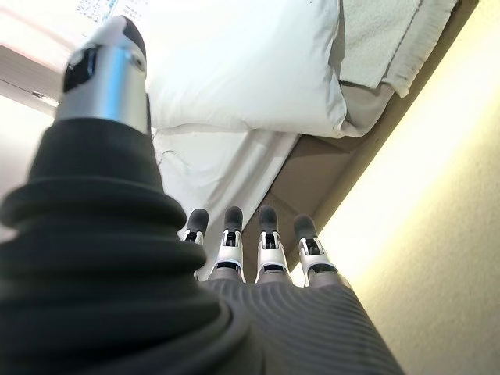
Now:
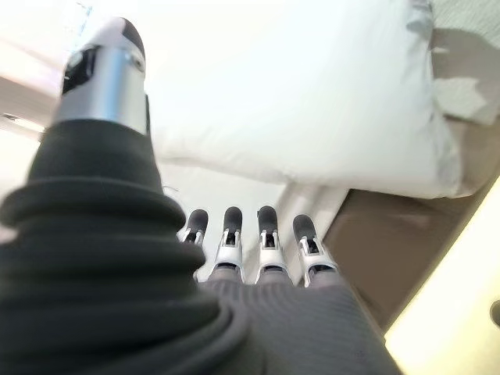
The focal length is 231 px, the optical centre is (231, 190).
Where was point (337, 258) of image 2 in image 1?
[281, 190]
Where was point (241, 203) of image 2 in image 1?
[218, 152]
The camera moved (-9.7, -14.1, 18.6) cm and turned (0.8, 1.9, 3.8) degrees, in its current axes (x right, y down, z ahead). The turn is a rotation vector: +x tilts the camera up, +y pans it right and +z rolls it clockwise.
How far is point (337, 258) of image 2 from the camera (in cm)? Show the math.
Same point in image 1: (281, 190)
Lens distortion: small
With the camera's turn undone = (281, 190) rotated by (-0.8, -1.9, -3.8) degrees = (273, 190)
Disparity in y = 190 − 258 = -68 px
Pixels from centre = 190 − 190 = 0 px
Depth = (focal length × move down − pixels from centre × move ahead) ÷ disparity = (231 × (-14.1) − 0 × 18.6) ÷ (-68) = (-3257.1 − 0) ÷ (-68) = -3257.1 ÷ (-68) = 47.9 cm
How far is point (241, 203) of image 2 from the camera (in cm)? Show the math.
Same point in image 1: (218, 152)
Lens distortion: small
With the camera's turn undone = (218, 152) rotated by (-0.8, -1.9, -3.8) degrees = (208, 156)
Disparity in y = 156 − 203 = -47 px
Pixels from centre = 156 − 190 = -34 px
Depth = (focal length × move down − pixels from centre × move ahead) ÷ disparity = (231 × (-14.1) − (-34) × 18.6) ÷ (-47) = (-3257.1 − (-632.4)) ÷ (-47) = -2624.7 ÷ (-47) = 55.8 cm
